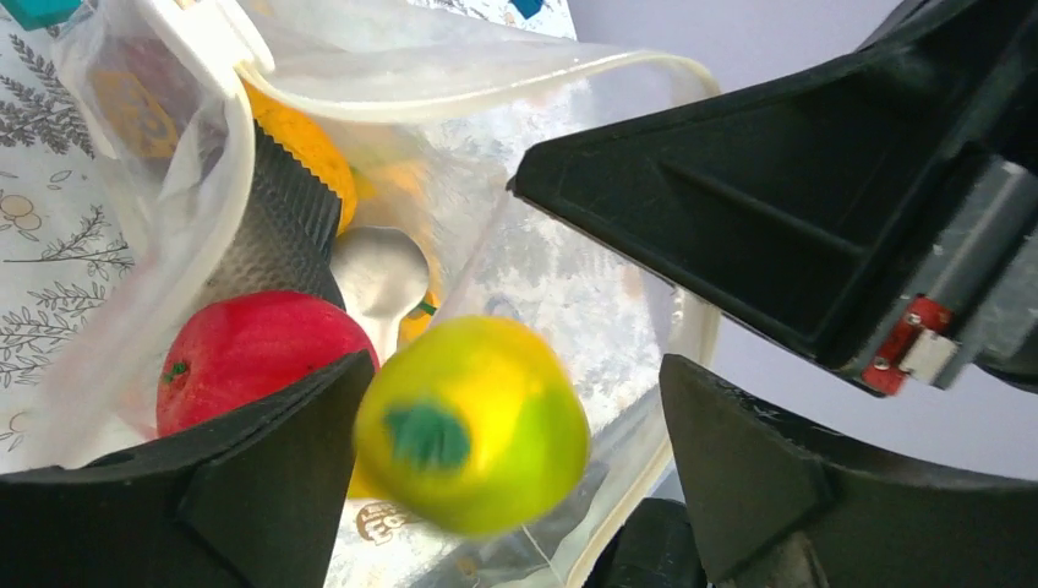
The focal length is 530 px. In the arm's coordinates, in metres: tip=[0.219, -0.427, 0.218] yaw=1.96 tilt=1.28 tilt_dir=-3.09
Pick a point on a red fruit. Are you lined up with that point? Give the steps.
Red fruit: pixel (265, 337)
Going straight down, the gripper lands at: (233, 398)
Offset right in the image ≈ -0.036 m (measured parallel to the ground, though from here the point appears right of the landing spot)
Offset up in the image ≈ 0.013 m
Image right, in the arm's axes = (cos(yaw), sin(yaw)) = (cos(1.96), sin(1.96)) = (-0.379, 0.925)
Image up, in the arm's axes = (-sin(yaw), cos(yaw)) = (-0.925, -0.379)
Move = offset right × image right + offset up × image up = -0.036 × (-0.379, 0.925) + 0.013 × (-0.925, -0.379) = (0.002, -0.038) m
Goal = tip + move = (0.219, -0.427) + (0.002, -0.038) = (0.221, -0.465) m
Distance to move = √(0.002² + (-0.038)²) = 0.038 m
Lined up (within 0.02 m)? 0.038 ≥ 0.02, so no
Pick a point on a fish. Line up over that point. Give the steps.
Fish: pixel (276, 257)
Going straight down, the gripper lands at: (233, 398)
Offset right in the image ≈ -0.027 m (measured parallel to the ground, though from here the point appears right of the landing spot)
Offset up in the image ≈ 0.050 m
Image right, in the arm's axes = (cos(yaw), sin(yaw)) = (cos(1.96), sin(1.96)) = (-0.379, 0.925)
Image up, in the arm's axes = (-sin(yaw), cos(yaw)) = (-0.925, -0.379)
Move = offset right × image right + offset up × image up = -0.027 × (-0.379, 0.925) + 0.050 × (-0.925, -0.379) = (-0.036, -0.044) m
Goal = tip + move = (0.219, -0.427) + (-0.036, -0.044) = (0.183, -0.471) m
Distance to move = √((-0.036)² + (-0.044)²) = 0.057 m
Already lined up (within 0.02 m)? 0.057 ≥ 0.02, so no
